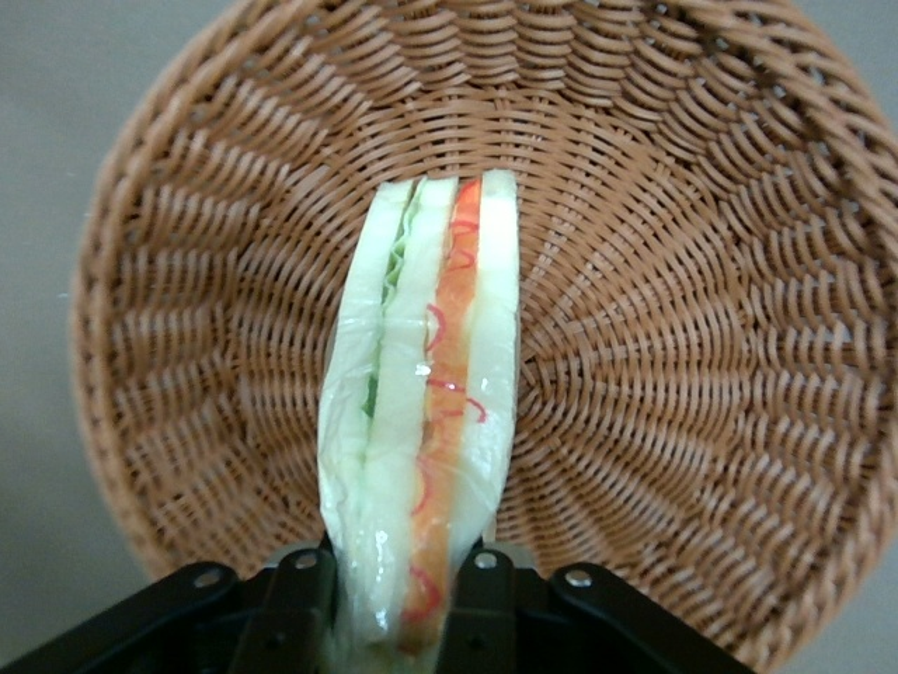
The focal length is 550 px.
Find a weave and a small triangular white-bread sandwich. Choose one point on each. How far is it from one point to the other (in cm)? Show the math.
Weave: pixel (674, 353), depth ≈ 21.3 cm
Small triangular white-bread sandwich: pixel (421, 421), depth ≈ 13.7 cm
Gap across the image ≈ 9.6 cm
Depth gap = 21.3 − 13.7 = 7.6 cm
Straight-line distance = √(gap across the image² + depth gap²) = √(9.6² + 7.6²) = 12.2 cm
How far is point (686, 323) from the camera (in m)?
0.212
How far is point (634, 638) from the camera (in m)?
0.092
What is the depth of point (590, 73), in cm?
18.9
